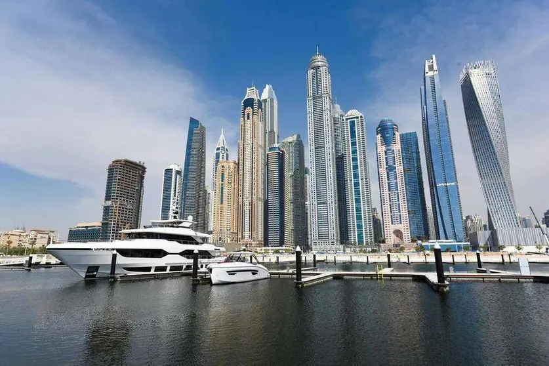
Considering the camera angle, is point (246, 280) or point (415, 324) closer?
point (415, 324)

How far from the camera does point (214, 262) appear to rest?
64750 millimetres

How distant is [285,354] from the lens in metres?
16.6

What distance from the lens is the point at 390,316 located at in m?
24.8

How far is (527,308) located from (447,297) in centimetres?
716

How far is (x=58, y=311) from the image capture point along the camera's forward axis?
27516 millimetres

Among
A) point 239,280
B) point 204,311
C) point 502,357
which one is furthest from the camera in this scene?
point 239,280

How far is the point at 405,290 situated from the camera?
1503 inches

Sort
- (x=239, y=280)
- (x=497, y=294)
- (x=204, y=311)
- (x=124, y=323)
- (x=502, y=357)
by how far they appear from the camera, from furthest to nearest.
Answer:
(x=239, y=280)
(x=497, y=294)
(x=204, y=311)
(x=124, y=323)
(x=502, y=357)

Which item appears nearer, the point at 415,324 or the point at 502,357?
the point at 502,357

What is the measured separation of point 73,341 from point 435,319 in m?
26.6

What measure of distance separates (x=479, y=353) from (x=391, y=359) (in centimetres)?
515

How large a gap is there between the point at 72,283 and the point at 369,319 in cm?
4585

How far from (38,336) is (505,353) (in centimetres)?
2945

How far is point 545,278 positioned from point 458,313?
91.0ft

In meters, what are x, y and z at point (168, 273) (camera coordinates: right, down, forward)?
(-20.59, 17.58, 56.69)

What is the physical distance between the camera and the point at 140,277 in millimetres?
51719

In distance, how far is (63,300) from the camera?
3291 centimetres

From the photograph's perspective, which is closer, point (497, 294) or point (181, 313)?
point (181, 313)

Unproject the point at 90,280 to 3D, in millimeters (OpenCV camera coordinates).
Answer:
(-31121, 16446, 49094)

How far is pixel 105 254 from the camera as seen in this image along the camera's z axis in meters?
49.3

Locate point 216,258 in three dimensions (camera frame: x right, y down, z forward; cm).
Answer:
(-1359, 1764, 6769)

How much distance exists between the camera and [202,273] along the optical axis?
55.3 m
